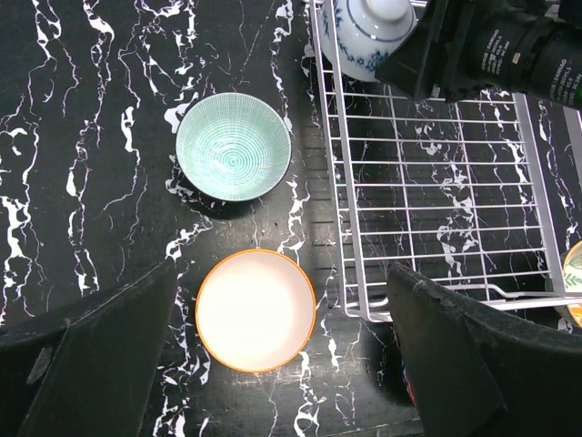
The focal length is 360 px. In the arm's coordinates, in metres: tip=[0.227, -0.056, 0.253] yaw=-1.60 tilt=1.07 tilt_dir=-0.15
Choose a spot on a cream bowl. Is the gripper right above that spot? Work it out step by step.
Cream bowl: at (256, 310)
Where the gripper would land: (238, 278)
Error right in the image ≈ 0.021 m
Error up in the image ≈ -0.031 m
Image right, in the arm's axes = (cos(yaw), sin(yaw)) = (cos(-1.60), sin(-1.60)) = (-0.029, -1.000)
Image up, in the arm's axes = (-sin(yaw), cos(yaw)) = (1.000, -0.029)
Move = error right × image right + error up × image up = 0.021 × (-0.029, -1.000) + (-0.031) × (1.000, -0.029) = (-0.032, -0.020) m
New position = tip + move = (0.227, -0.056) + (-0.032, -0.020) = (0.195, -0.076) m
Length of the move = √((-0.032)² + (-0.020)²) = 0.038 m
Lined up (within 0.02 m)? 0.038 ≥ 0.02, so no
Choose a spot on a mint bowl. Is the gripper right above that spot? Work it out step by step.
Mint bowl: at (234, 146)
Where the gripper would land: (238, 278)
Error right in the image ≈ -0.006 m
Error up in the image ≈ 0.143 m
Image right, in the arm's axes = (cos(yaw), sin(yaw)) = (cos(-1.60), sin(-1.60)) = (-0.029, -1.000)
Image up, in the arm's axes = (-sin(yaw), cos(yaw)) = (1.000, -0.029)
Move = error right × image right + error up × image up = -0.006 × (-0.029, -1.000) + 0.143 × (1.000, -0.029) = (0.143, 0.002) m
New position = tip + move = (0.227, -0.056) + (0.143, 0.002) = (0.370, -0.054) m
Length of the move = √(0.143² + 0.002²) = 0.143 m
Lined up (within 0.02 m)? 0.143 ≥ 0.02, so no
